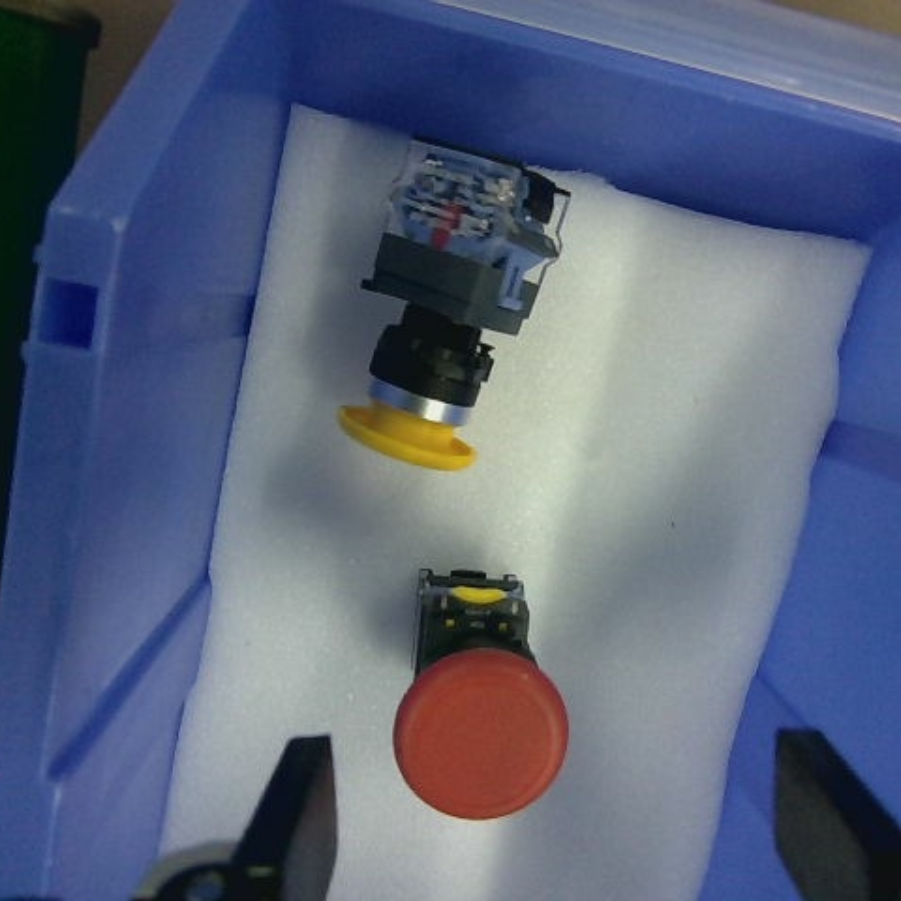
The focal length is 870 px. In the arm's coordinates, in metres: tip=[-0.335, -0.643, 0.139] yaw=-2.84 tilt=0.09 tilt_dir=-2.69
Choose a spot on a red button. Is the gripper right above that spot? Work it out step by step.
Red button: at (479, 723)
Going straight down, the gripper lands at: (529, 705)
Error right in the image ≈ -0.011 m
Error up in the image ≈ -0.004 m
Image right, in the arm's axes = (cos(yaw), sin(yaw)) = (cos(-2.84), sin(-2.84)) = (-0.955, -0.297)
Image up, in the arm's axes = (-sin(yaw), cos(yaw)) = (0.297, -0.955)
Move = error right · image right + error up · image up = -0.011 · (-0.955, -0.297) + (-0.004) · (0.297, -0.955) = (0.009, 0.007) m
New position = tip + move = (-0.335, -0.643) + (0.009, 0.007) = (-0.326, -0.636) m
Length of the move = √(0.009² + 0.007²) = 0.011 m
Lined up (within 0.02 m)? 0.011 < 0.02, so yes
